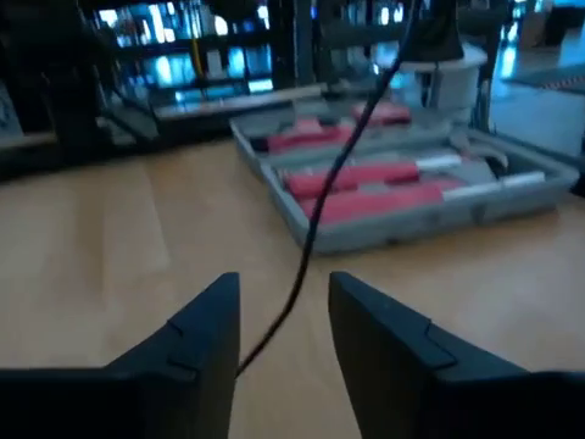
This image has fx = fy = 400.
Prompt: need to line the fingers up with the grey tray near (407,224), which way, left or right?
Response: Right

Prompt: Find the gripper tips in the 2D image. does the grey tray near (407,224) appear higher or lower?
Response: Higher

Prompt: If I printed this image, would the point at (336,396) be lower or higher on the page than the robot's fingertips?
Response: Lower

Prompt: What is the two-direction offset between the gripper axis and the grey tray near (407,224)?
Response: 3.6 inches right, 1.4 inches down

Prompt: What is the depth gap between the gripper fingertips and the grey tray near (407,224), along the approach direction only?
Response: 5.5 inches

